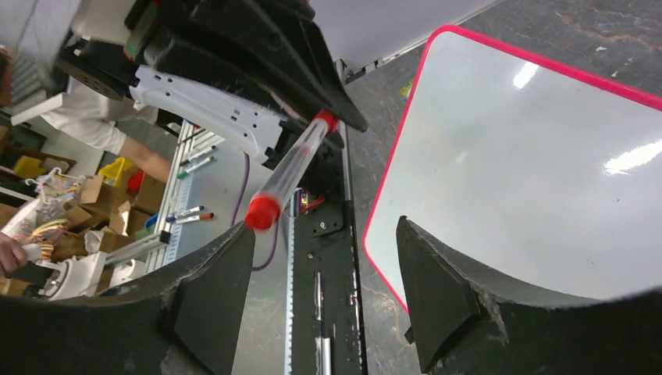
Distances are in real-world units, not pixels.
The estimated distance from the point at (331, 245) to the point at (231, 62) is 402 millimetres.
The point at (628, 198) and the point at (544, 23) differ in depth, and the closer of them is the point at (628, 198).
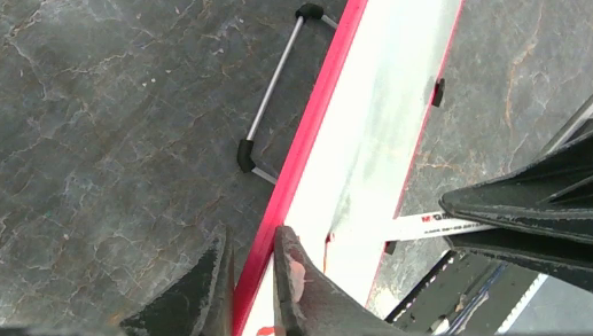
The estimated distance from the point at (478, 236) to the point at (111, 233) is 231 millimetres.
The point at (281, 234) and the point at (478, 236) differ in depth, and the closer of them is the point at (281, 234).
